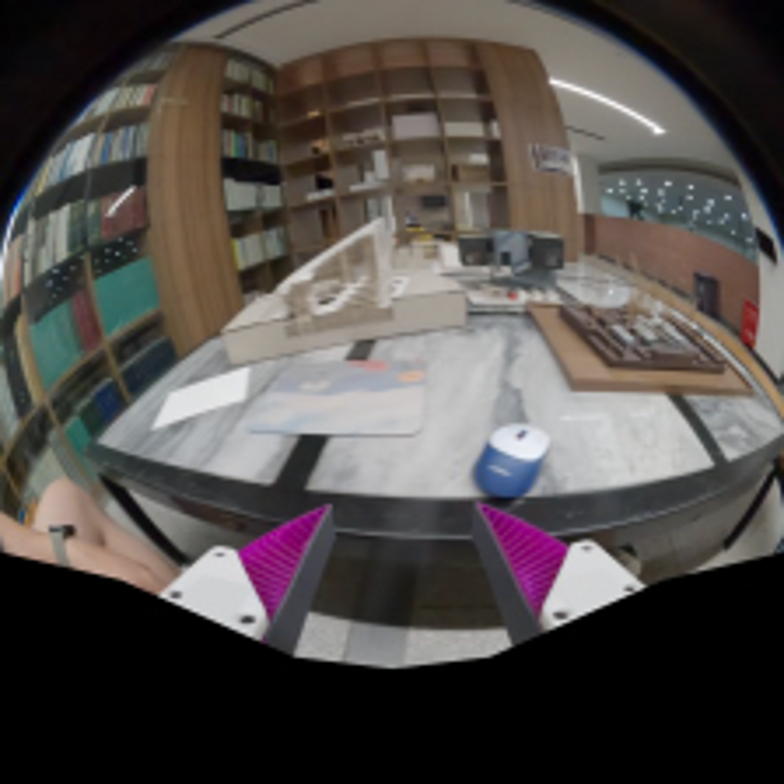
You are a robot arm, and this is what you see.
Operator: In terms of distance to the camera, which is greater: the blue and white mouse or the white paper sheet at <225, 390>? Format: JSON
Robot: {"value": "white paper sheet"}
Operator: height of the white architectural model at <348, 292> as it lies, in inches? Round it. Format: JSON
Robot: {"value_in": 8}
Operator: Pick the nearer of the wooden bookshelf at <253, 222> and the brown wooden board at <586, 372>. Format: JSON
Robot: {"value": "brown wooden board"}
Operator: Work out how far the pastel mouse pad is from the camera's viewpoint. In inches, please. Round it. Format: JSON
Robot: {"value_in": 18}
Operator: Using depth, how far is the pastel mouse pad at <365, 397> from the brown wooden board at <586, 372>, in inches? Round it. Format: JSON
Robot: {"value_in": 14}
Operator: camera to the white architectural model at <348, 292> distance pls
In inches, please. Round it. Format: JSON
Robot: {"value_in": 25}
